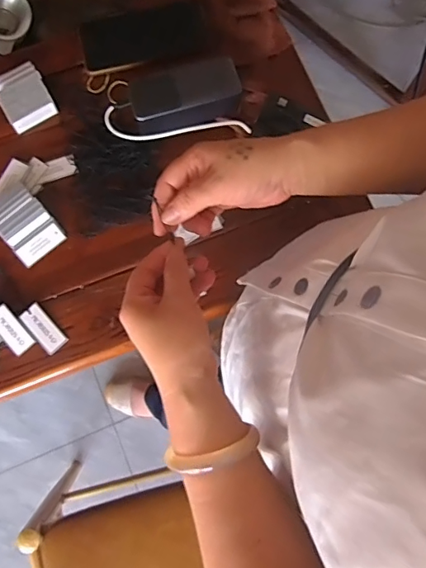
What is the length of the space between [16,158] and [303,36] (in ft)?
3.538

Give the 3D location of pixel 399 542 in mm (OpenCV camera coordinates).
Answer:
(66, 92, 193)

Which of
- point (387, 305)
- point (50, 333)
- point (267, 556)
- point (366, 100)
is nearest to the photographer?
point (387, 305)

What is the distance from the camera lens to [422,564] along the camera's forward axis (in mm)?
184

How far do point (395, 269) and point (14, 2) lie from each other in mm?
629

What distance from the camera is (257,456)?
36.1 cm

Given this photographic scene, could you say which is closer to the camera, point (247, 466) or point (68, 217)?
point (247, 466)

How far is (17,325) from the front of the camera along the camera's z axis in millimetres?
537

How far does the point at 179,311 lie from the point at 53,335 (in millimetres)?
248

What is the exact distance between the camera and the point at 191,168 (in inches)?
14.95

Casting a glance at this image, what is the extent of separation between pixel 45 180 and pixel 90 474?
3.003 ft

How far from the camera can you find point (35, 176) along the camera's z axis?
22.20 inches

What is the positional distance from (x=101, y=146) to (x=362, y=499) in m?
0.486

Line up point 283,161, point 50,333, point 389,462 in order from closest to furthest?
point 389,462
point 283,161
point 50,333

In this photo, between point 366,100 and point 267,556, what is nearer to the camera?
point 267,556

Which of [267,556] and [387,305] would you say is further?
[267,556]

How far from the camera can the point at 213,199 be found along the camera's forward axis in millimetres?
366

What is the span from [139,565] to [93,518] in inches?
4.09

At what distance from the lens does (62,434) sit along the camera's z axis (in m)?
1.252

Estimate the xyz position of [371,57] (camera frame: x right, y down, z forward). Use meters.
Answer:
(0.475, -0.687, 1.427)

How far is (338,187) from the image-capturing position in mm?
395

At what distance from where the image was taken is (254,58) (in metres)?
0.606

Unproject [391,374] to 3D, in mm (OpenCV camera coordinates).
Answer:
(74, 36, 215)
